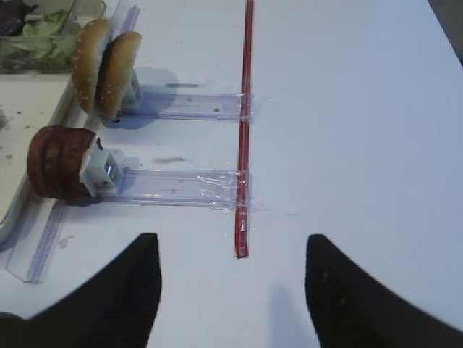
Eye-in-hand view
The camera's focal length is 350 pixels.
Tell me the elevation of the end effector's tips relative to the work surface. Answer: 17.2 cm
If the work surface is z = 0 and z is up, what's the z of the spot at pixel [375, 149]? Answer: 0.0 cm
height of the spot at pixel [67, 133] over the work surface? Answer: 5.9 cm
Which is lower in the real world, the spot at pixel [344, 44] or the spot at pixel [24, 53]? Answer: The spot at pixel [344, 44]
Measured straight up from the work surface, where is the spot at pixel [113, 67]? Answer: 7.7 cm
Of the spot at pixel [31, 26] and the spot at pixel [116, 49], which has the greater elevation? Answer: The spot at pixel [116, 49]
